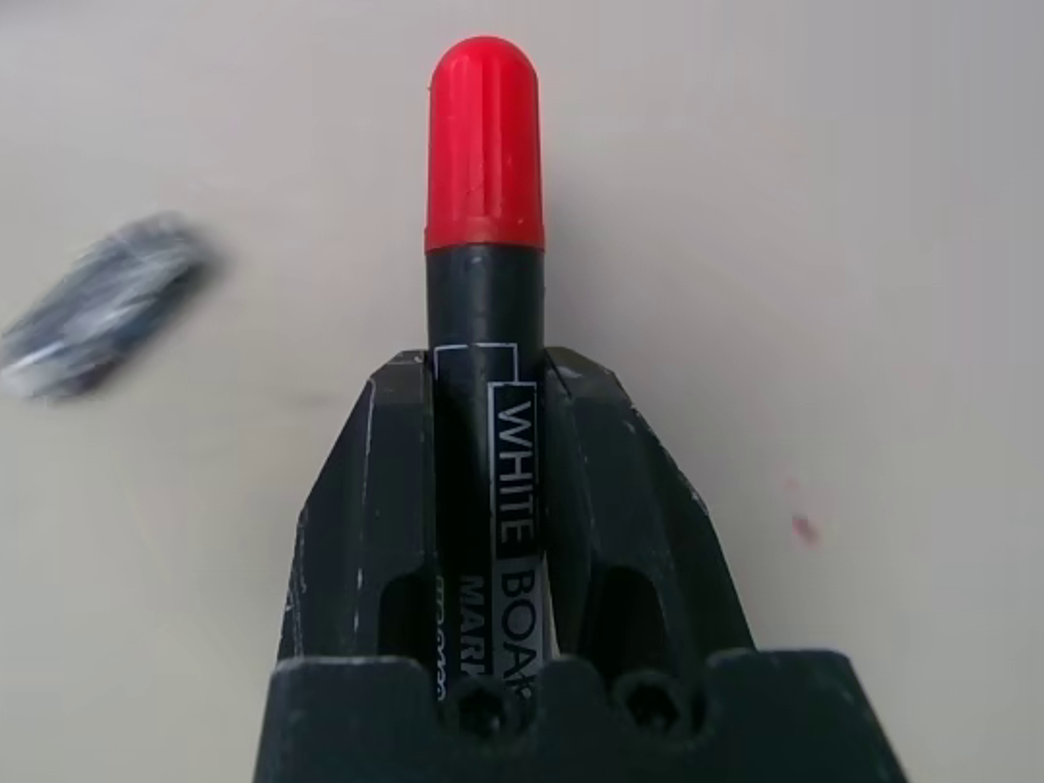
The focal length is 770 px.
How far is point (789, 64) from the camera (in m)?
0.208
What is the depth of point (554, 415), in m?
0.104
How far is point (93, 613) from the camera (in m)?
0.164
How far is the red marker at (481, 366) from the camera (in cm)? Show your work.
Actual span ≈ 1.6 cm
Endpoints: (433, 367), (542, 366)
Span in pixels = √((542 - 433)² + (367 - 366)²) = 109 px
Distance from the camera = focal length · actual span / span in pixels = 770 · 1.6 / 109 = 11.3 cm
